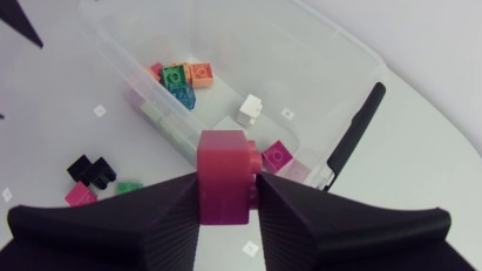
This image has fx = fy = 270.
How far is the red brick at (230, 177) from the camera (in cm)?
10.1
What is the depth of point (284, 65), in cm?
32.0
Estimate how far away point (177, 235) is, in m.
0.07
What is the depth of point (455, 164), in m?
0.39
